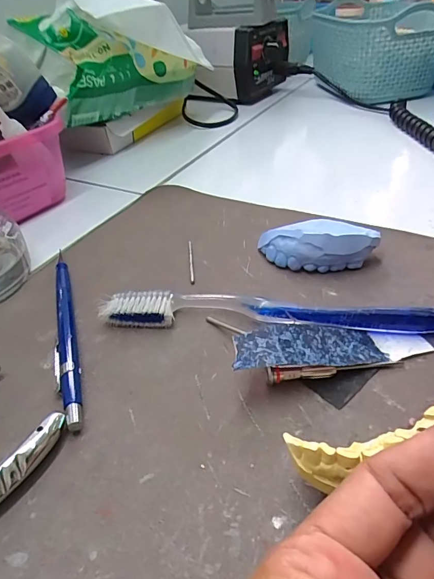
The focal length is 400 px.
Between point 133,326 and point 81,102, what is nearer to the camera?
point 133,326

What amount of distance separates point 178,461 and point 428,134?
0.353 m

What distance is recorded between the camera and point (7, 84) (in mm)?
292

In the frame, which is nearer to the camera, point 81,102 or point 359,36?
point 81,102

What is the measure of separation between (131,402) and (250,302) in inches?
3.03

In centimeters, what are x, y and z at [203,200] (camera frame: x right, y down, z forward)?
(-1.0, -6.9, 31.5)

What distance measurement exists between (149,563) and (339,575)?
0.065m

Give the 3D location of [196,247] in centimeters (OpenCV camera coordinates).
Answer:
(-1.3, -2.7, 26.5)

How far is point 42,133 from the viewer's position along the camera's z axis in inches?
11.67

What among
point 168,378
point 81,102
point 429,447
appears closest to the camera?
point 429,447

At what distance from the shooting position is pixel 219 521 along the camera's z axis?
0.136 m

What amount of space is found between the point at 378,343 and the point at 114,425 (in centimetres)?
12.5

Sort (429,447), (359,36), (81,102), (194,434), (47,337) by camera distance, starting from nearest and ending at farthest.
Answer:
(429,447)
(194,434)
(47,337)
(81,102)
(359,36)

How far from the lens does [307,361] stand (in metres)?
0.169

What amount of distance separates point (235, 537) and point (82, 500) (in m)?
0.056

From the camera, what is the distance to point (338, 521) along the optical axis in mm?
101

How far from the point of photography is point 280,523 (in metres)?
0.135

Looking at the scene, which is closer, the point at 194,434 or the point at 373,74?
the point at 194,434

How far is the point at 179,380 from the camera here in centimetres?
18.4

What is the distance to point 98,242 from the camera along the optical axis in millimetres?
279

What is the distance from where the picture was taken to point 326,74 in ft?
1.652

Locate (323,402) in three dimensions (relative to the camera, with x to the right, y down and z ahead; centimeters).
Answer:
(4.4, 4.7, 16.9)

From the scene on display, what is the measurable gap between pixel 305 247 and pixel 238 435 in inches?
4.46
